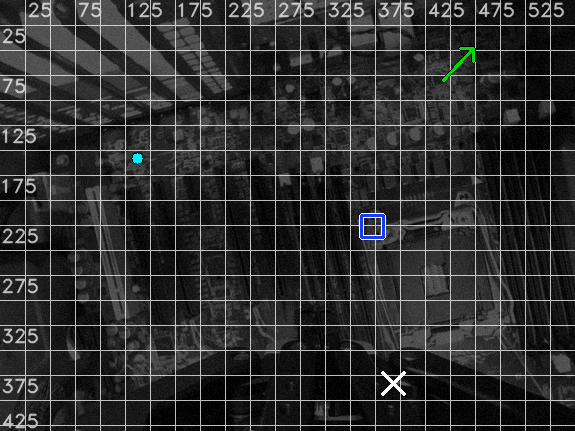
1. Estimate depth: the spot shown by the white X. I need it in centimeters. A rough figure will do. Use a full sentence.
The spot shown by the white X is at a depth of 9 centimetres.
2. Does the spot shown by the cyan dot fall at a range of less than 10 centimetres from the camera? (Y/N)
N
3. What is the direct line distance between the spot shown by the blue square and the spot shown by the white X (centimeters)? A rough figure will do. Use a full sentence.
The spot shown by the white X lies at a distance from the spot shown by the blue square of about 15 centimetres.
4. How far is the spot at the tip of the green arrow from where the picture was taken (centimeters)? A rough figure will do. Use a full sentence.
The camera depth at the spot at the tip of the green arrow is 22 centimetres.
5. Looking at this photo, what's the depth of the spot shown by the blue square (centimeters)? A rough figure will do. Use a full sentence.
Relative to the camera, the spot shown by the blue square sits at a depth of 22 centimetres.
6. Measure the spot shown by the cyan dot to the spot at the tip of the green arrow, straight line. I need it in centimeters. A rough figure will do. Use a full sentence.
distance from the spot shown by the cyan dot to the spot at the tip of the green arrow is roughly 23 centimetres
